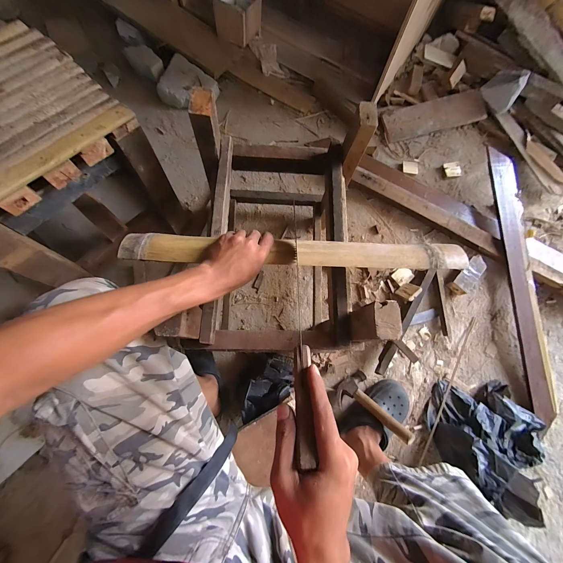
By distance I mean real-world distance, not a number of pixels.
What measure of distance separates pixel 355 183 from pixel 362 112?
47.8cm

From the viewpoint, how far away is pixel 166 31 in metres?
1.022

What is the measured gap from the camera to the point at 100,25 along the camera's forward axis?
1191mm

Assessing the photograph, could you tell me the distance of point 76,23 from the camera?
3.824 ft

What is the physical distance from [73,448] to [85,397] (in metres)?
0.065

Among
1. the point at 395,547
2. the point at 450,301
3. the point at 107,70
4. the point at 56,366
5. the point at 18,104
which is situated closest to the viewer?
the point at 56,366

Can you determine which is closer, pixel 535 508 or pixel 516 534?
pixel 516 534

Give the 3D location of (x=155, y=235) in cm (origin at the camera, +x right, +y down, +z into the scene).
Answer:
(-21.4, -7.7, 41.5)

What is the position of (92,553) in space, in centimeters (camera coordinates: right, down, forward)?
(-24.8, 35.7, 32.2)

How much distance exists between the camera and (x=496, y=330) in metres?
0.842

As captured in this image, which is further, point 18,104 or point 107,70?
point 107,70

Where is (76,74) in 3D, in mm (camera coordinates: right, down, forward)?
(-418, -422, 502)

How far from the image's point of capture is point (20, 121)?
0.455 metres

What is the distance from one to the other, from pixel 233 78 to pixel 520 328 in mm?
1407

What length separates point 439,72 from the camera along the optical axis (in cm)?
102.4

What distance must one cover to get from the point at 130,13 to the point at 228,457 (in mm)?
1624

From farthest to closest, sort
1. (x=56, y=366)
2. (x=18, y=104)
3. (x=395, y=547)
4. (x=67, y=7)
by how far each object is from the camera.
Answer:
(x=67, y=7), (x=18, y=104), (x=395, y=547), (x=56, y=366)

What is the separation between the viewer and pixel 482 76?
992 mm

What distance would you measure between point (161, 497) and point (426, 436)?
751mm

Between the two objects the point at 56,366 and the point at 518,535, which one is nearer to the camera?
the point at 56,366

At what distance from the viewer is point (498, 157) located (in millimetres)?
882

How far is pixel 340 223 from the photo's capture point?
1.725 feet
